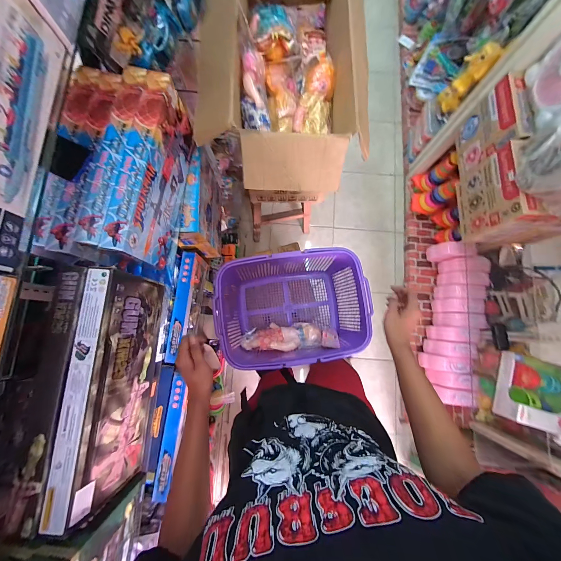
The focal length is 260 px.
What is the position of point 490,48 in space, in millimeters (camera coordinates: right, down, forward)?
(850, -940, 1039)

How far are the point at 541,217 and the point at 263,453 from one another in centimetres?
107.5

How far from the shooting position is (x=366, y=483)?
11.46 inches

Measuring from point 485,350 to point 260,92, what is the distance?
1465 millimetres

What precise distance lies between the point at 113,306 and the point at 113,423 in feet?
0.750

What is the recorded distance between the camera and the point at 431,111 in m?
1.401

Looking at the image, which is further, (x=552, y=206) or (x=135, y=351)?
(x=552, y=206)

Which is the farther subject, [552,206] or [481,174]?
[481,174]

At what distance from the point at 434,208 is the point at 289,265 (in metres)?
1.063

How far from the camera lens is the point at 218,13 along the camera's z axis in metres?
0.715

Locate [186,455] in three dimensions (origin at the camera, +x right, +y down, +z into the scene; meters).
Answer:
(-0.172, 0.321, 0.470)

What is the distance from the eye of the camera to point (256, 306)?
2.897 feet

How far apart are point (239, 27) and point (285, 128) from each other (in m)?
0.248

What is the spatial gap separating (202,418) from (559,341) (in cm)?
161.7

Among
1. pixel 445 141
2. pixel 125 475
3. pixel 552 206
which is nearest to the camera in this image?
pixel 125 475

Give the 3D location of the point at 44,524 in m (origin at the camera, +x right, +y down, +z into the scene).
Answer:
(-0.374, 0.387, 0.408)

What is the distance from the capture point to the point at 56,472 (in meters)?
0.422

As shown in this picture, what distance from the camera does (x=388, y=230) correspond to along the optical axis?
160.2 centimetres

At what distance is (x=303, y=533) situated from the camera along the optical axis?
0.251m

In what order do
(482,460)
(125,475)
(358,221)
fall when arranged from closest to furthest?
1. (125,475)
2. (482,460)
3. (358,221)

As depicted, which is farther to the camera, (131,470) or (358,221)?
(358,221)

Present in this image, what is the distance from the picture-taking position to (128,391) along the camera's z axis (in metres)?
0.536

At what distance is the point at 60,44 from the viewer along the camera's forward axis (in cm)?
31.7
